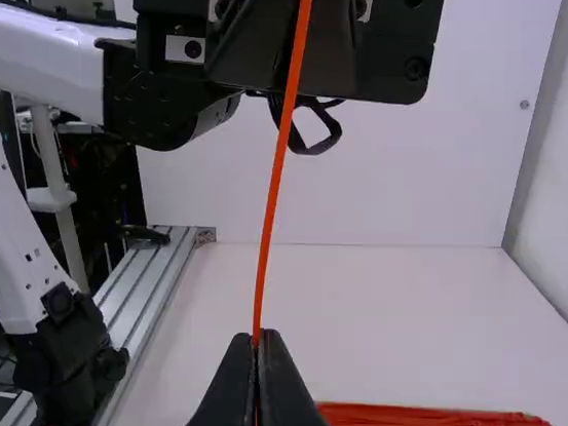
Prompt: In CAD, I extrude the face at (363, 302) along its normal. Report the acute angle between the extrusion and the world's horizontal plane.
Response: approx. 90°

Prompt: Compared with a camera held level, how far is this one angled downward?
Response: approx. 27°

